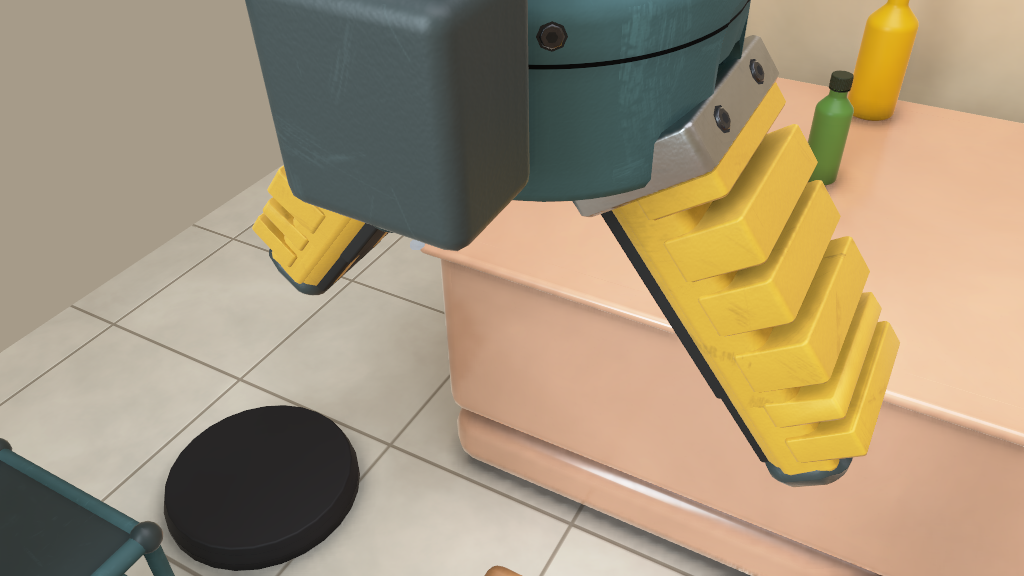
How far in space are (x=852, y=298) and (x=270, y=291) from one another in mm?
2027

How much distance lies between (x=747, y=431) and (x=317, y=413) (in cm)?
158.8

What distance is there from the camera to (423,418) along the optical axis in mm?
1730

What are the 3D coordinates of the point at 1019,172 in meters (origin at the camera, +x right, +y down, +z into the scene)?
(0.884, -0.201, 1.459)

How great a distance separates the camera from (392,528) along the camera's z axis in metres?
1.518

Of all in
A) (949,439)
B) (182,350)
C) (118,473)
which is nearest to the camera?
(949,439)

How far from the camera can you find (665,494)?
4.632 ft

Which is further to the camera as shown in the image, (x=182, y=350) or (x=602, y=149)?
(x=182, y=350)

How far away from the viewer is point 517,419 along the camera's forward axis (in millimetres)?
1466

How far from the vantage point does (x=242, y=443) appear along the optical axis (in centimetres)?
161.8

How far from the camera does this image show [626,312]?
118.4 centimetres

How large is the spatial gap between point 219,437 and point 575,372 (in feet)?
2.471

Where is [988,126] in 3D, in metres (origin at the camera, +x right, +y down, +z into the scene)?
(0.907, -0.308, 1.594)

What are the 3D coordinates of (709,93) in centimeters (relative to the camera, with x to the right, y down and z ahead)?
(3.2, -3.1, 13.5)

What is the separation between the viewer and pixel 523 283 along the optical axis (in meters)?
1.251

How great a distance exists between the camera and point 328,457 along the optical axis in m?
1.587

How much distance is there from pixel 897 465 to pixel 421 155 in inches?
45.94

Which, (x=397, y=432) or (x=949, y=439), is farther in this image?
(x=397, y=432)

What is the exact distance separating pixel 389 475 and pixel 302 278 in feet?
4.792

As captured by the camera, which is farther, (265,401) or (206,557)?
(265,401)

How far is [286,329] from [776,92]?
1.900 meters

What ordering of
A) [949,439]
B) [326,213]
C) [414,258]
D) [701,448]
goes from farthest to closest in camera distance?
[414,258], [701,448], [949,439], [326,213]

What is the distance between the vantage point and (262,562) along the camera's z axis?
4.747ft
